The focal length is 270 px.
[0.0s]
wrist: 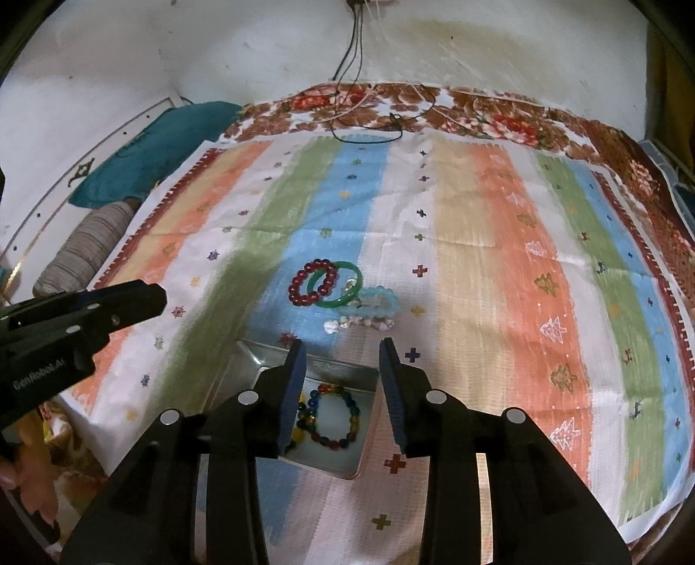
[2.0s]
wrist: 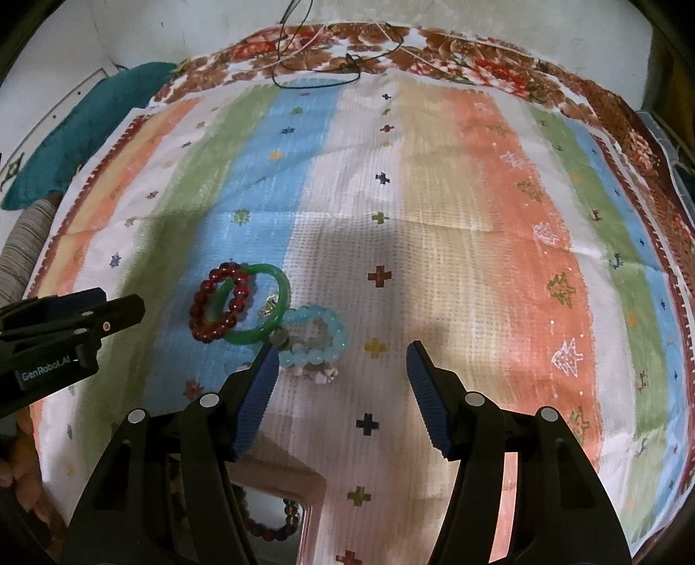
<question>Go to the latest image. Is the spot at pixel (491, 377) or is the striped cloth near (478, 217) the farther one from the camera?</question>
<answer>Between the spot at pixel (491, 377) and the striped cloth near (478, 217), the more distant from the lens is the striped cloth near (478, 217).</answer>
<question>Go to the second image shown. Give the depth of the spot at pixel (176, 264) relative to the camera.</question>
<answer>The camera is separated from the spot at pixel (176, 264) by 23.8 cm.</answer>
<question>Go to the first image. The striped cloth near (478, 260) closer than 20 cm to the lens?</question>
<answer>nope</answer>
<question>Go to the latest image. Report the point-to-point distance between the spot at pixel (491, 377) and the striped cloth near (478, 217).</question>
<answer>The Euclidean distance from the spot at pixel (491, 377) to the striped cloth near (478, 217) measures 15.4 cm.</answer>
